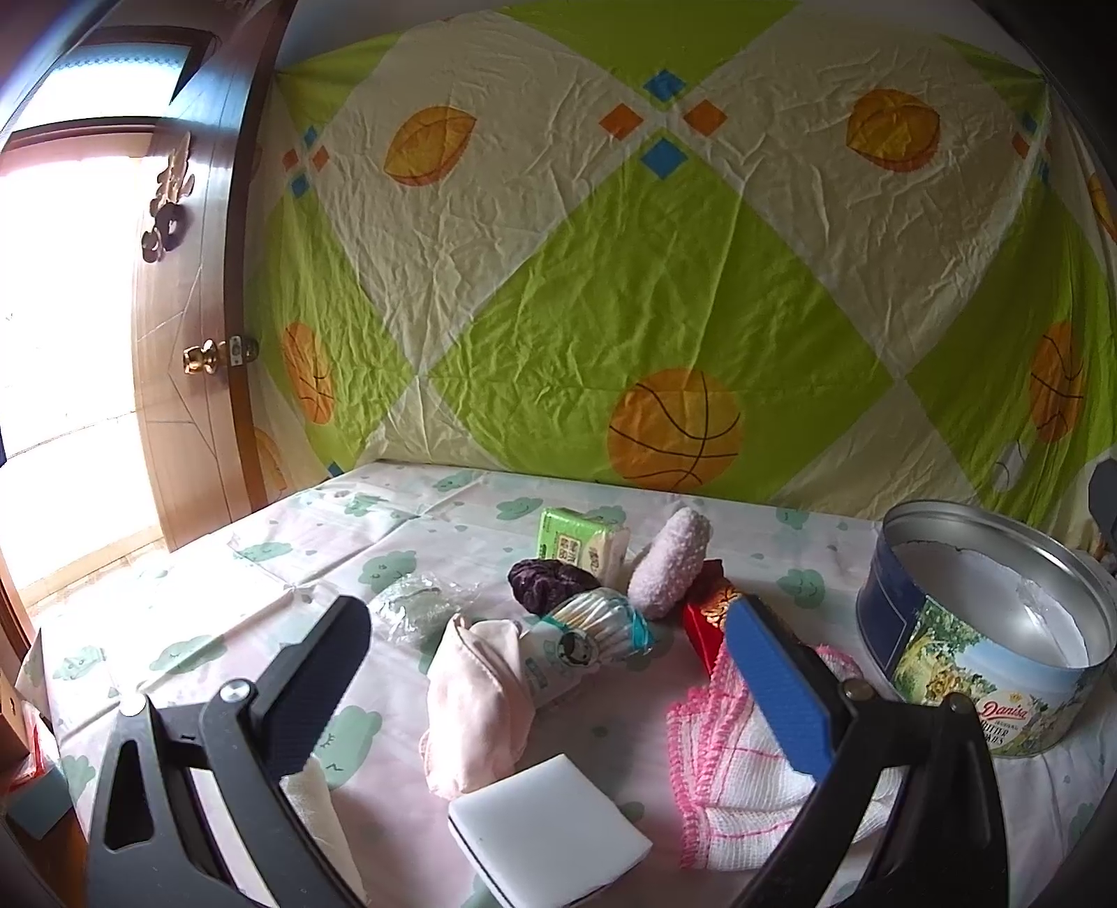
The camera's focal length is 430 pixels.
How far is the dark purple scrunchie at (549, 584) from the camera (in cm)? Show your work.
True span: about 4.7 cm
Edge pixels: (514, 598), (575, 566)
Span in the image = sqrt((575 - 514)^2 + (598 - 566)^2) = 69 px
Distance from the camera = focal length * true span / span in the image = 430 * 4.7 / 69 = 29.3 cm
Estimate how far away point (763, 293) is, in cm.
35.0
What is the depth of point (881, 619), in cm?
20.5
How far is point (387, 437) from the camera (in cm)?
59.2
